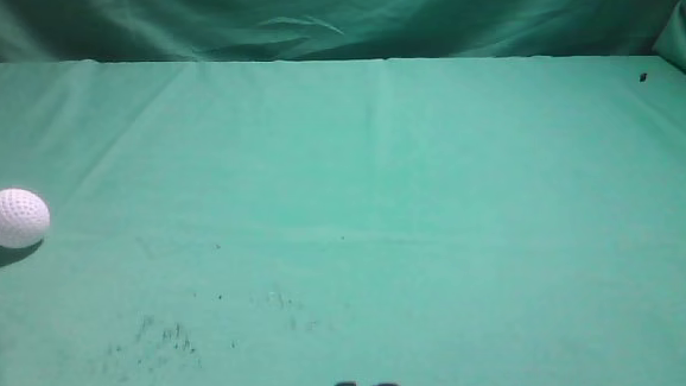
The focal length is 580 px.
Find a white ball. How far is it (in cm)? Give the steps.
Location: (16, 216)
Edge pixels: (16, 189), (16, 247)
Size in the image = 247 - 189 = 58 px
True size ≈ 3.8 cm
Distance = focal length · true size / size in the image = 580 · 3.8 / 58 = 38.0 cm
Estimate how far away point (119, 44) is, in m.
0.702
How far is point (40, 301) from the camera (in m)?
0.355
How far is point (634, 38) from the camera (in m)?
0.652
